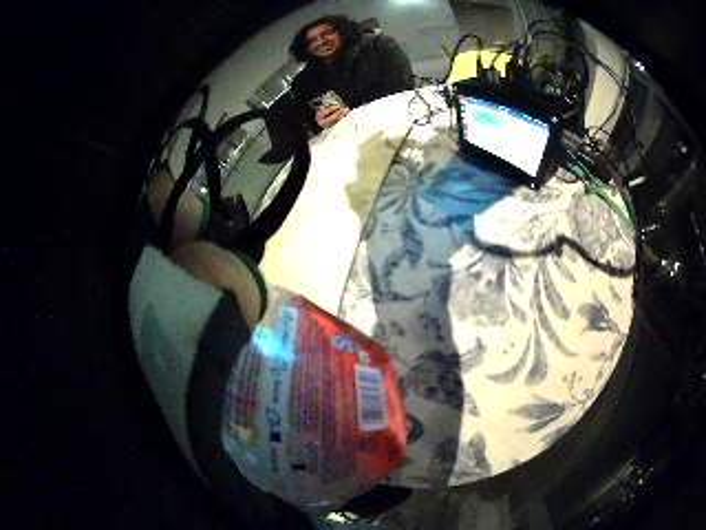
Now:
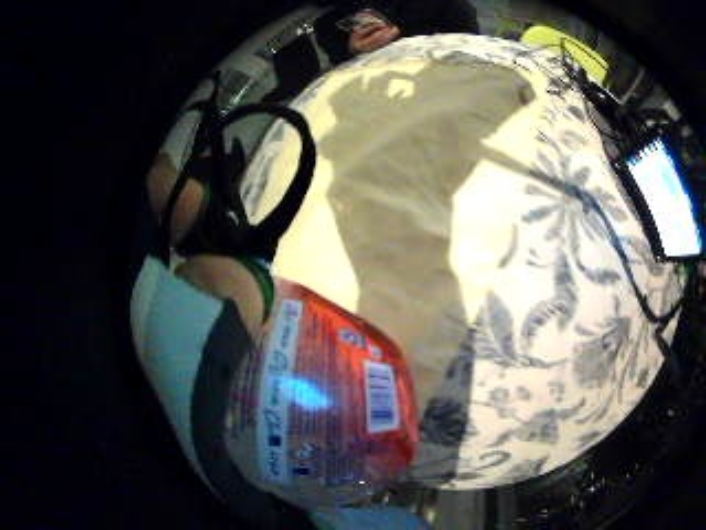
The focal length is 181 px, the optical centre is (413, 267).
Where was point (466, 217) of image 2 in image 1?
[351, 220]
